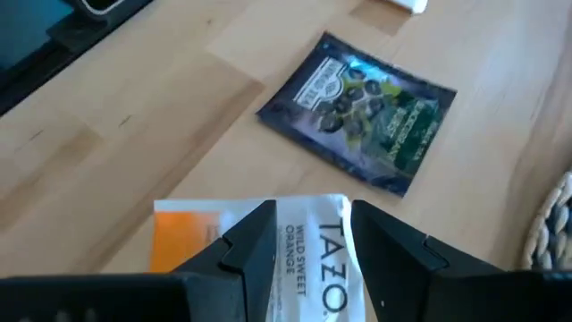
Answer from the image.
### Which is nearer to the fingers' tips: the flat orange-and-white paper tea sachet at (307, 255) or the dark blue-black foil sachet at (363, 113)?
the flat orange-and-white paper tea sachet

